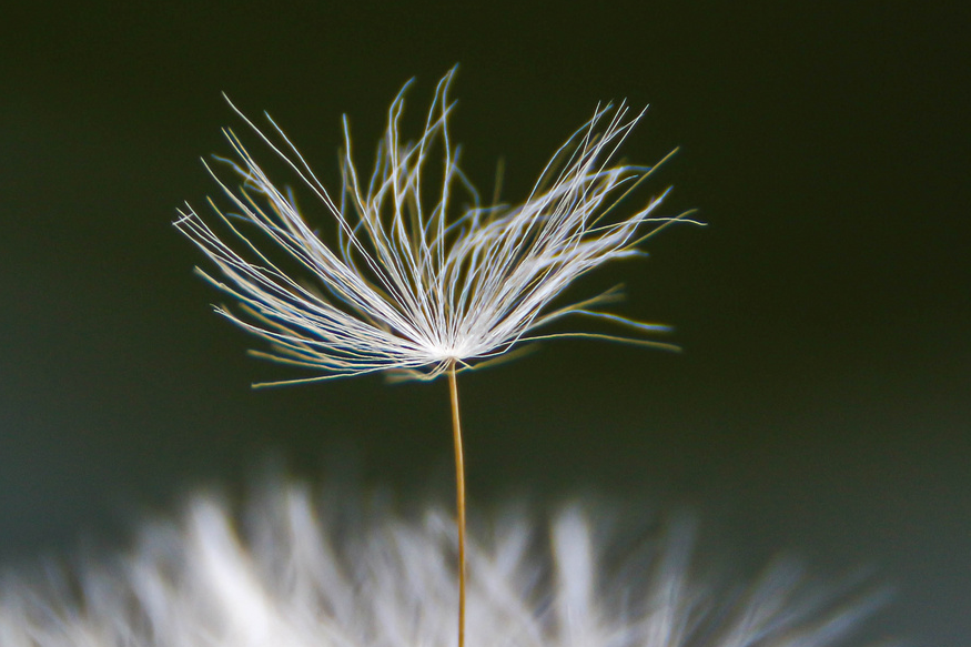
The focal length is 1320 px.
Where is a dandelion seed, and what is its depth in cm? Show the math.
Location: (420, 264)
Edge pixels: (203, 270), (684, 221)
Span in pixels = √((684 − 203)² + (270 − 221)²) = 483 px
True span ≈ 1.0 cm
Distance = focal length × true span / span in pixels = 1320 × 1.0 / 483 = 2.7 cm
